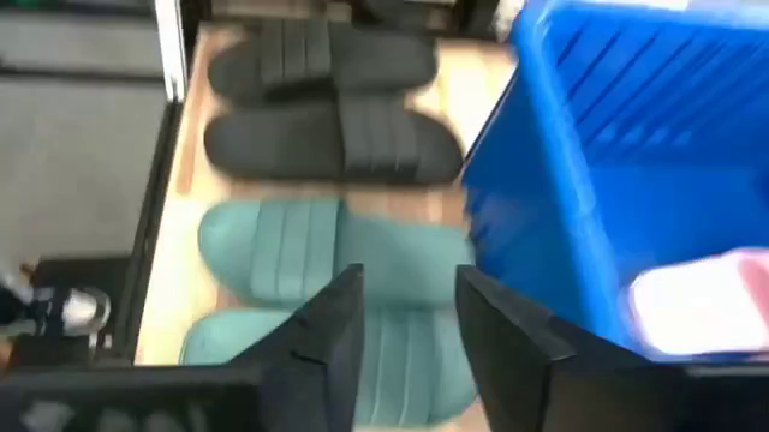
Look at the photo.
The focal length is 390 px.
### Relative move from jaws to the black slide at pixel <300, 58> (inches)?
left 4.0 inches / up 2.6 inches / forward 14.4 inches

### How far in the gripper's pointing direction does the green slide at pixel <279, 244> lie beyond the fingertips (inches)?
approximately 8.6 inches

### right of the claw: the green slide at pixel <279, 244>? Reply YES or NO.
NO

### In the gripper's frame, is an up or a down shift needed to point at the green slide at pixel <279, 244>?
down

